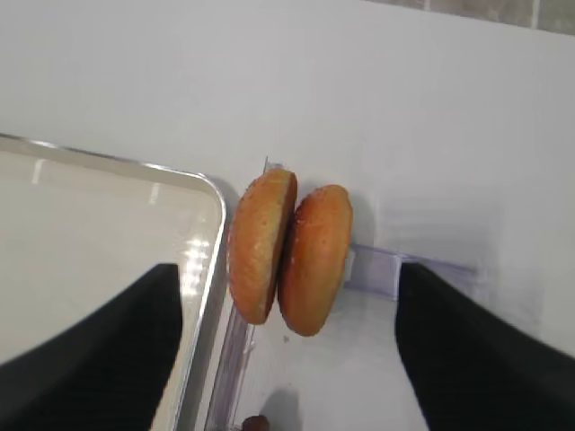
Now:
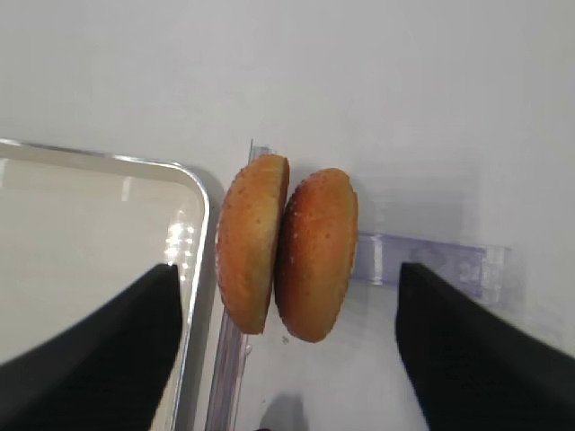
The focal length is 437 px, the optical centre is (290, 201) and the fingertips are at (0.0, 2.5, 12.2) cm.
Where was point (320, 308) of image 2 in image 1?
[314, 304]
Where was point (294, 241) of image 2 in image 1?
[295, 245]
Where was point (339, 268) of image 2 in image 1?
[332, 269]
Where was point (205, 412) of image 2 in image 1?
[208, 398]
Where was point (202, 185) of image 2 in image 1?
[221, 194]
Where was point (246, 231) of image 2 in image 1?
[253, 231]
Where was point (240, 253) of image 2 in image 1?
[247, 249]
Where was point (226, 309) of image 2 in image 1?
[233, 300]
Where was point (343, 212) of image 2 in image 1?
[339, 221]
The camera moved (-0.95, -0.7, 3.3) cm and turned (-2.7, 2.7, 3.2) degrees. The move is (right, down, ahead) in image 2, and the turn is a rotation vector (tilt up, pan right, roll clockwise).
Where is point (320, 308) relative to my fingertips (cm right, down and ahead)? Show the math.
Match in image 1: (314, 304)
Lens distortion: small
Without the rotation = (314, 304) rotated by (2.7, -2.7, -3.2) degrees = (298, 281)
Parallax in y = 281 - 308 = -27 px
Pixels from centre = 281 - 201 = 80 px
Depth = (focal length * move down - pixels from centre * move ahead) / parallax = (437 * (-0.7) - 80 * 3.3) / (-27) = (-305.9 - 264) / (-27) = -569.9 / (-27) = 21.1 cm
Right of the camera = (x - centre x) * depth / focal length = (320 - 290) * 21.1 / 437 = 1.4 cm
Down from the camera = (y - centre y) * depth / focal length = (308 - 201) * 21.1 / 437 = 5.2 cm
From the fingertips = (right, down, depth) - fingertips = (1.4, 5.2, 21.1) - (0.0, 2.5, 12.2) = (1.4, 2.7, 8.9) cm
Between the fingers? no
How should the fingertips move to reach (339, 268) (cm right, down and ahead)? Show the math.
Match in image 1: (332, 269)
Lens distortion: small
Without the rotation = (332, 269) rotated by (2.7, -2.7, -3.2) degrees = (314, 246)
Parallax in x = 314 - 339 = -25 px
Pixels from centre = 314 - 290 = 24 px
Depth = (focal length * move right - pixels from centre * move ahead) / parallax = (437 * (-0.95) - 24 * 3.3) / (-25) = (-415.15 - 79.2) / (-25) = -494.35 / (-25) = 19.8 cm
Right of the camera = (x - centre x) * depth / focal length = (339 - 290) * 19.8 / 437 = 2.2 cm
Down from the camera = (y - centre y) * depth / focal length = (268 - 201) * 19.8 / 437 = 3.0 cm
From the fingertips = (right, down, depth) - fingertips = (2.2, 3.0, 19.8) - (0.0, 2.5, 12.2) = (2.2, 0.5, 7.6) cm
Between the fingers? no
